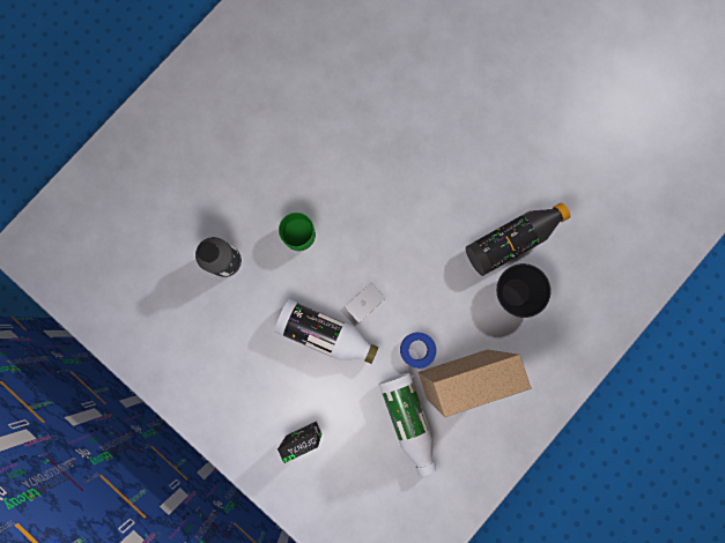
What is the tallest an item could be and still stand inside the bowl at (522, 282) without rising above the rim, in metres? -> 0.043 m
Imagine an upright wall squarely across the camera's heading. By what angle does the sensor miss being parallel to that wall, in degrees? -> 84°
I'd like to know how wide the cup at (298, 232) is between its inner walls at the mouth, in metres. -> 0.054 m
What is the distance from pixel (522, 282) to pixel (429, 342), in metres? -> 0.188 m
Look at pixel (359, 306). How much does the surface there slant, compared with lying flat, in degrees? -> 5°
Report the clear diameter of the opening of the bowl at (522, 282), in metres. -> 0.081 m
